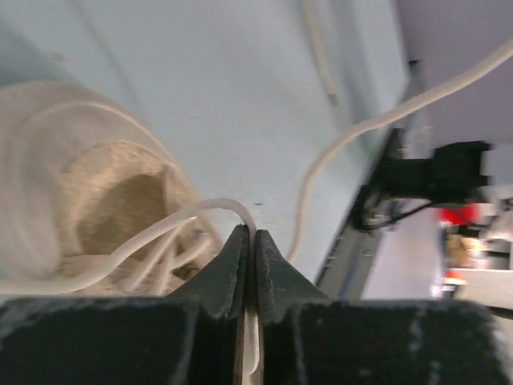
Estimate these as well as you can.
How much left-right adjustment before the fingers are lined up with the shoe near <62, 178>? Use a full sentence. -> Lining my fingers up with the shoe near <62, 178> takes a sideways move of 78mm left.
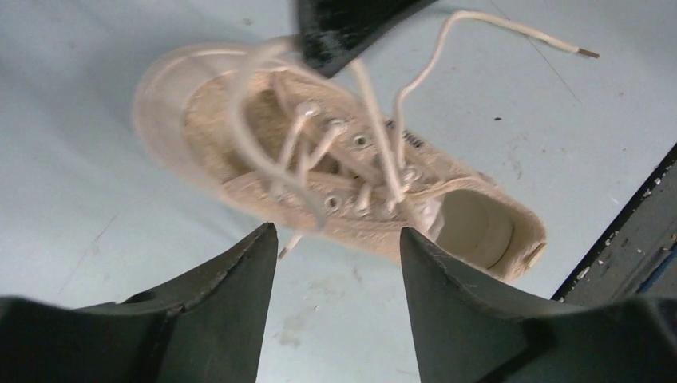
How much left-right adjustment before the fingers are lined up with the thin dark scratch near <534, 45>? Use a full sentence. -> Lining my fingers up with the thin dark scratch near <534, 45> takes a sideways move of 149mm right.
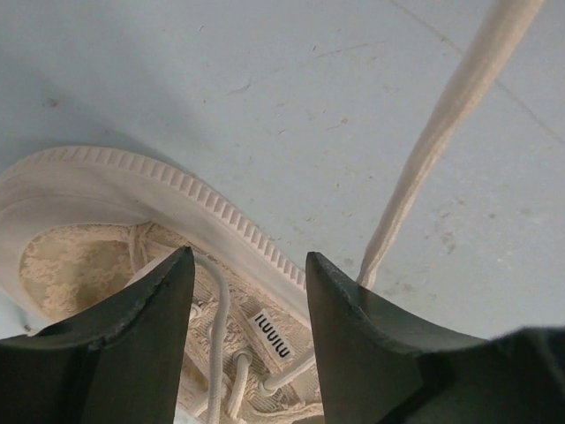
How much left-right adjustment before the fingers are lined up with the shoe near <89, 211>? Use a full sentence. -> Lining my fingers up with the shoe near <89, 211> takes a sideways move of 67mm left.
